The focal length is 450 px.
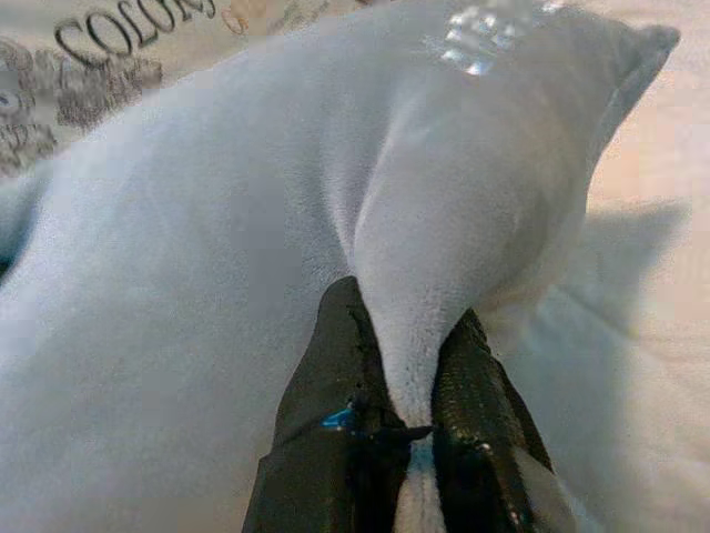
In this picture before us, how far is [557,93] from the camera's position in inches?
6.13

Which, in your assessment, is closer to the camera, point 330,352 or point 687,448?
point 330,352

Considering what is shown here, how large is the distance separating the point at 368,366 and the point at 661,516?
0.796 ft

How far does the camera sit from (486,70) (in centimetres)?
14.1

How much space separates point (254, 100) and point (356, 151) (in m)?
0.037

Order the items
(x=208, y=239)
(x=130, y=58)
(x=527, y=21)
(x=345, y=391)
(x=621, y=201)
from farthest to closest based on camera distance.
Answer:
(x=130, y=58) > (x=621, y=201) > (x=527, y=21) > (x=208, y=239) > (x=345, y=391)

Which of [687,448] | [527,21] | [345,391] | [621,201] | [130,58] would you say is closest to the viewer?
[345,391]

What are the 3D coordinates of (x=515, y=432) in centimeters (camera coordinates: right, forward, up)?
(2.2, 6.1, -2.3)

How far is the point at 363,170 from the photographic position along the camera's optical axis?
0.112 meters

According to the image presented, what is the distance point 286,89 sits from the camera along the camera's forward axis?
13.1cm

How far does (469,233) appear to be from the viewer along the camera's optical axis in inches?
3.26

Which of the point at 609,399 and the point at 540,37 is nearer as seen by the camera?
the point at 540,37

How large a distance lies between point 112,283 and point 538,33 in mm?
168

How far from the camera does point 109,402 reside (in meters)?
0.091

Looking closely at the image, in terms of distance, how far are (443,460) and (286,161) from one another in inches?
3.34

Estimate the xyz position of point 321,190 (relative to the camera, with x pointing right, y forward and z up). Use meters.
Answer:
(-0.008, 0.113, 0.018)

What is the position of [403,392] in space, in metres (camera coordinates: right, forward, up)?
(0.007, 0.065, -0.019)

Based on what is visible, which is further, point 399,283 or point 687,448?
point 687,448

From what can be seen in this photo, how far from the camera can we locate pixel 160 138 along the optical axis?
134mm

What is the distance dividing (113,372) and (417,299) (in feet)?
0.220

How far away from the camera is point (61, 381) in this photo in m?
0.093

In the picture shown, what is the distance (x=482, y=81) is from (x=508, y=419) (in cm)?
10.7

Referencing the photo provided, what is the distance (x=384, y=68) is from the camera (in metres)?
0.136
